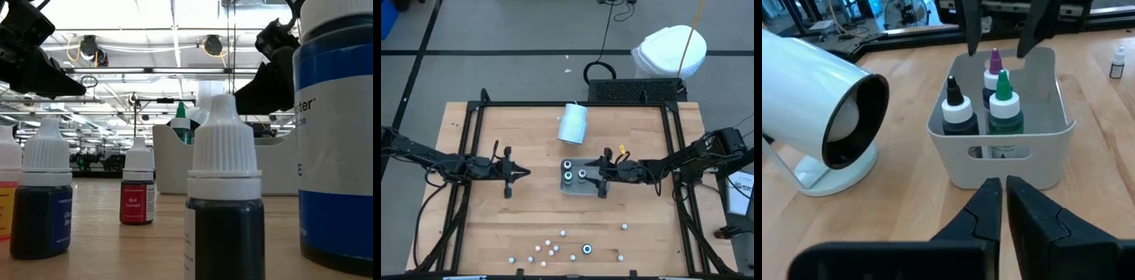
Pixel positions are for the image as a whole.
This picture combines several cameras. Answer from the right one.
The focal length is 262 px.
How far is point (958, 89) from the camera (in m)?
0.22
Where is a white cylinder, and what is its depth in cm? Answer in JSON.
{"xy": [793, 94], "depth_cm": 21.6}
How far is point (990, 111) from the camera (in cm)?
22.9
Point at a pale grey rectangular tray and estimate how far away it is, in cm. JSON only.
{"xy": [998, 143], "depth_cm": 21.9}
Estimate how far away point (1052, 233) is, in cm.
6.2
